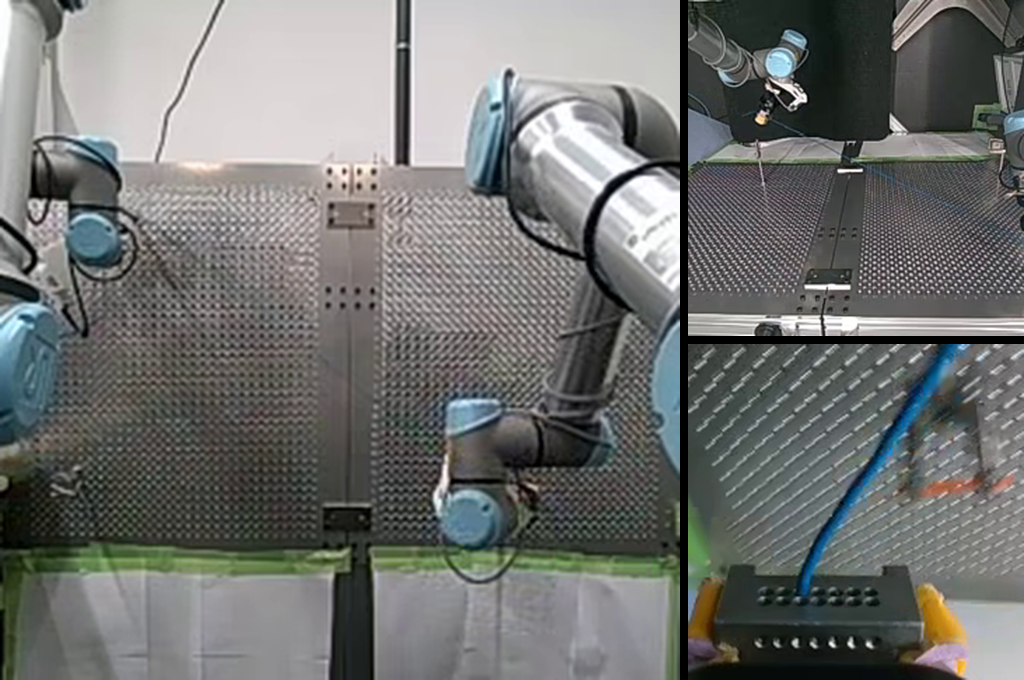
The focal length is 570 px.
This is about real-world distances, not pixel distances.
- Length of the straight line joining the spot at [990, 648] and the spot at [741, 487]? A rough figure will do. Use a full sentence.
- The 3D distance between the spot at [990, 648] and the spot at [741, 487] comes to 70 cm.
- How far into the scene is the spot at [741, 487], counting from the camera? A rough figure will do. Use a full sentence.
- From the lens, the spot at [741, 487] is about 48 cm away.
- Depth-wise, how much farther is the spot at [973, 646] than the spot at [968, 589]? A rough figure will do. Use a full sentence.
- Seen from the camera, the spot at [973, 646] lies further off than the spot at [968, 589] by about 44 cm.
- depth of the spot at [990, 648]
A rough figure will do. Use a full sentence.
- The spot at [990, 648] has a depth from the camera of 104 cm.
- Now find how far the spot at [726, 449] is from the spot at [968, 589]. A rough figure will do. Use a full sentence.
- Measured in 3D, the distance from the spot at [968, 589] to the spot at [726, 449] is 29 cm.
